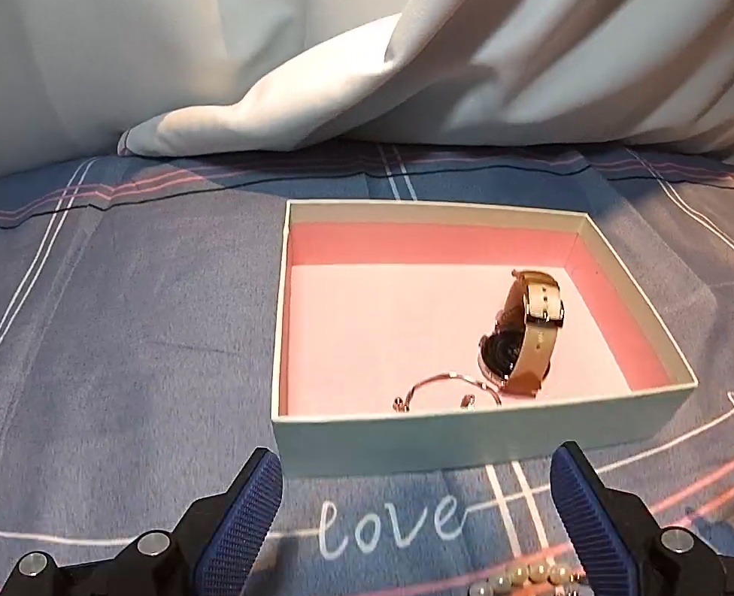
[INFO] the spot at <153, 306> camera distance: 266 mm
[INFO] nearer item, the spot at <643, 431> vs the spot at <266, 222>: the spot at <643, 431>
[INFO] depth at the spot at <504, 158>: 412 mm
[INFO] viewer distance to the spot at <722, 137>: 462 mm
[INFO] camera range to the spot at <110, 340>: 245 mm
[INFO] spatial distance the spot at <722, 137> to the spot at <693, 546>: 639 mm
